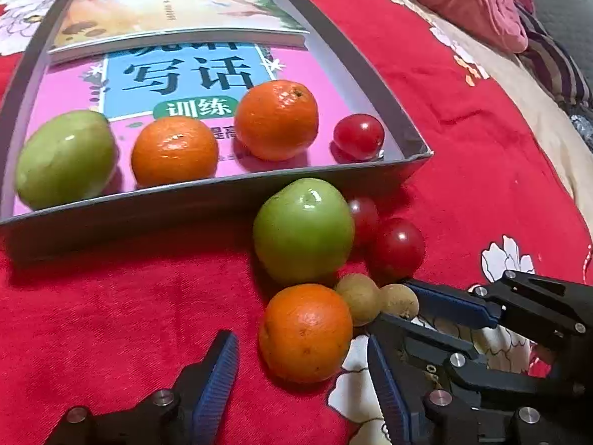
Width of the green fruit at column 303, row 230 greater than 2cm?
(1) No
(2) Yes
2

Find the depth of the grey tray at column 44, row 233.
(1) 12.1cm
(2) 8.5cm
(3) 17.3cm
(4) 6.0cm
2

